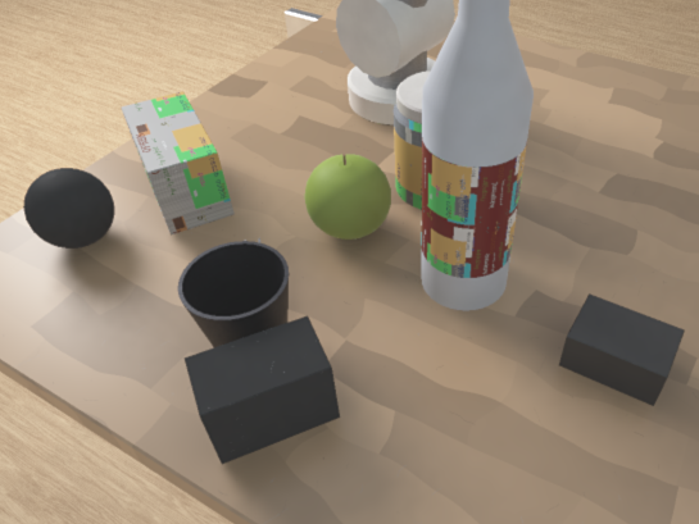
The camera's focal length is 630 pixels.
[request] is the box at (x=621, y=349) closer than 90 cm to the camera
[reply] Yes
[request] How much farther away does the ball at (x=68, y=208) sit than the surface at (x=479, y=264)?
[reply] 8.3 cm
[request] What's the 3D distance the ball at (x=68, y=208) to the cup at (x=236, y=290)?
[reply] 17.5 cm
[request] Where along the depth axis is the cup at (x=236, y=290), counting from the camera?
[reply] 52.5 cm
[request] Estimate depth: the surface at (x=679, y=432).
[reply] 43.3 cm
